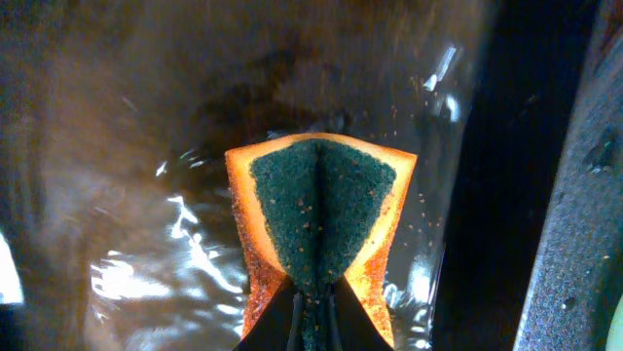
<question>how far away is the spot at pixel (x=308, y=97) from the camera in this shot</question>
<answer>11 cm</answer>
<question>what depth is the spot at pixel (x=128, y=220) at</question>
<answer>12 cm</answer>
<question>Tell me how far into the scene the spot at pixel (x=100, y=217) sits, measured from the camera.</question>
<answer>12 cm</answer>
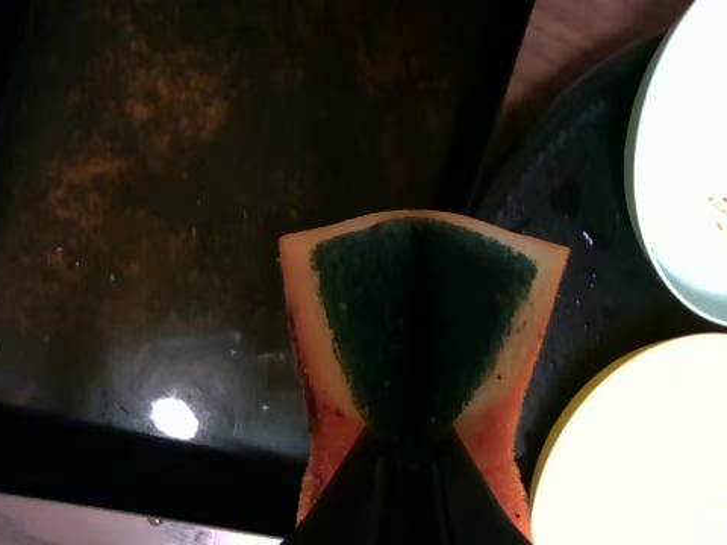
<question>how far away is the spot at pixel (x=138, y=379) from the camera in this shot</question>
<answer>22 cm</answer>
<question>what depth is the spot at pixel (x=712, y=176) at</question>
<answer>23 cm</answer>
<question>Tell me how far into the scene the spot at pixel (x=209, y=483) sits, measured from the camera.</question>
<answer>21 cm</answer>
